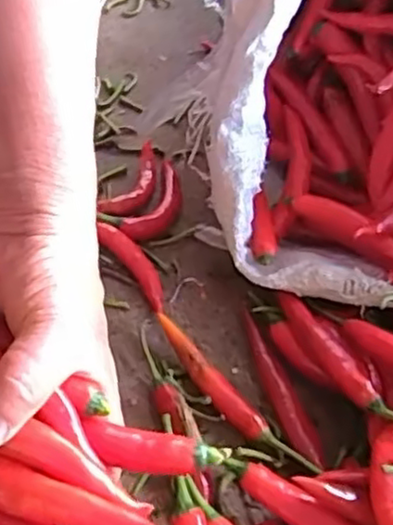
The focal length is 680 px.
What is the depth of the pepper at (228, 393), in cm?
42.1
